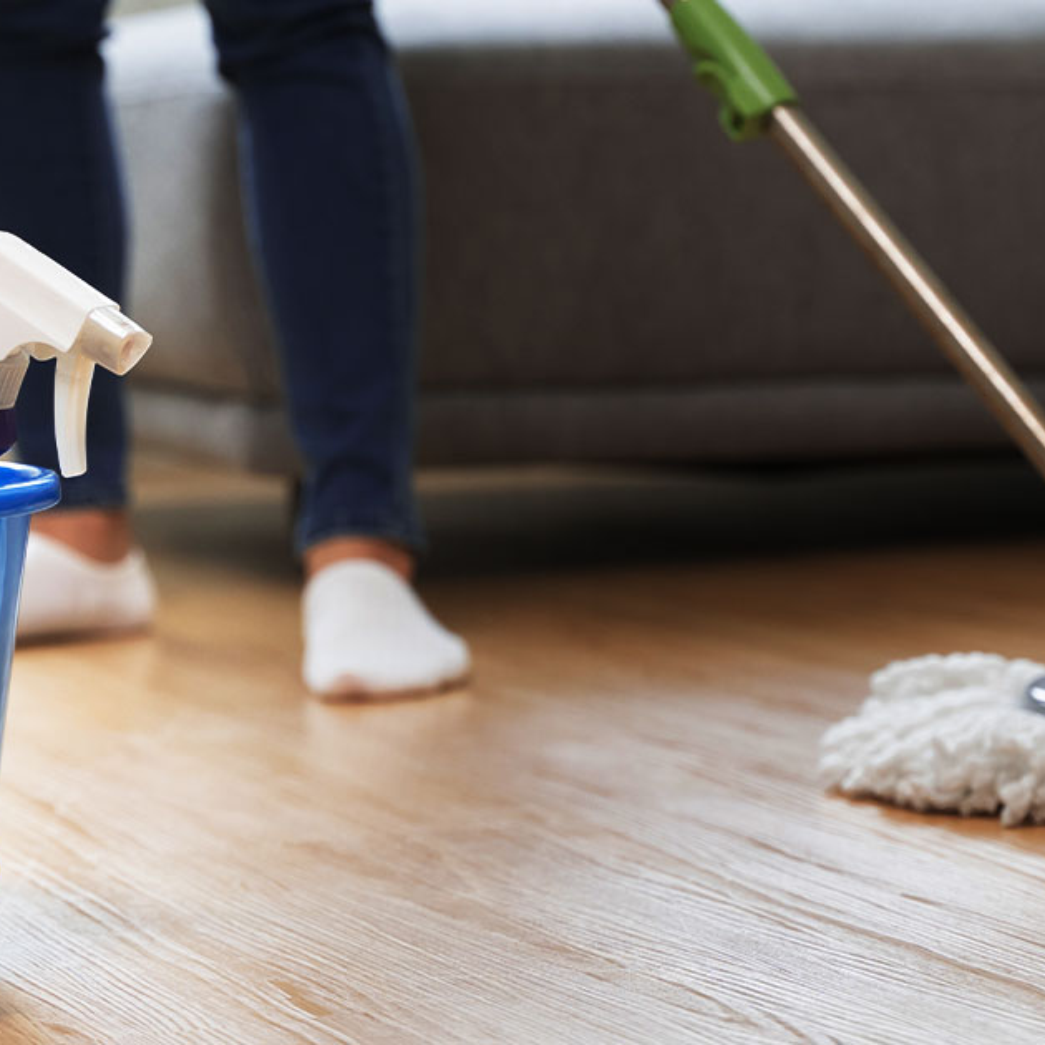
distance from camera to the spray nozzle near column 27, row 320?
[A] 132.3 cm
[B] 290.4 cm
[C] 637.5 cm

A

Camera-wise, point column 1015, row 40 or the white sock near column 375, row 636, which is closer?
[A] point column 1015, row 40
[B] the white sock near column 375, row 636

B

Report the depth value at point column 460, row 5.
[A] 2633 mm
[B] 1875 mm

A

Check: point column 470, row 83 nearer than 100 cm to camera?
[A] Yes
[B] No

B

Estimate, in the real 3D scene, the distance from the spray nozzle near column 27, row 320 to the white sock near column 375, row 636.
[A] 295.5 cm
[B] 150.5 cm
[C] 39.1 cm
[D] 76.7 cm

D

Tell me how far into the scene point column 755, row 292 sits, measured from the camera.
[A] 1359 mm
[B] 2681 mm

B

